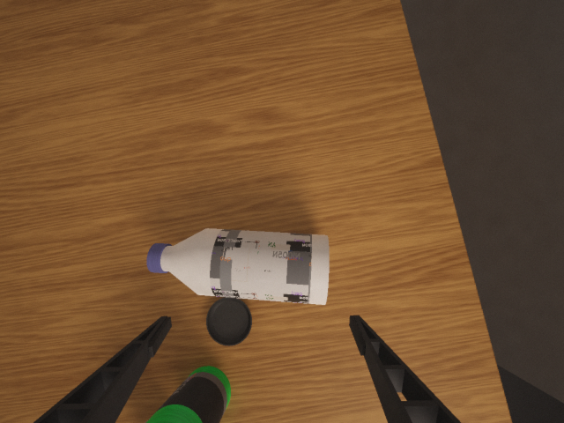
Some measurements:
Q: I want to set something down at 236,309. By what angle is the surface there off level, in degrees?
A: 0°
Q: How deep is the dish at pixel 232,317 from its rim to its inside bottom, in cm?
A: 0.6 centimeters
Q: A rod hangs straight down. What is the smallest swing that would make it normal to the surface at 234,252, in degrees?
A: 19°
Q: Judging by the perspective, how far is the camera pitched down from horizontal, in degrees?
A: 80°
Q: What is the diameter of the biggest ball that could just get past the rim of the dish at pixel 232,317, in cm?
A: 4.7 centimeters
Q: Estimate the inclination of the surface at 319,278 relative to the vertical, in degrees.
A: 78°
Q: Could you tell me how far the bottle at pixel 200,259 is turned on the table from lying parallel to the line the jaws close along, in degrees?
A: 4°
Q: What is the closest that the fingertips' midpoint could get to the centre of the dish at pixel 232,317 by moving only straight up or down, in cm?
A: 7.1 centimeters
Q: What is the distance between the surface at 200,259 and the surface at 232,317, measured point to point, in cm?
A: 9.2 centimeters
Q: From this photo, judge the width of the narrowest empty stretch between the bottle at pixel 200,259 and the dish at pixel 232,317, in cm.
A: 1.2 centimeters
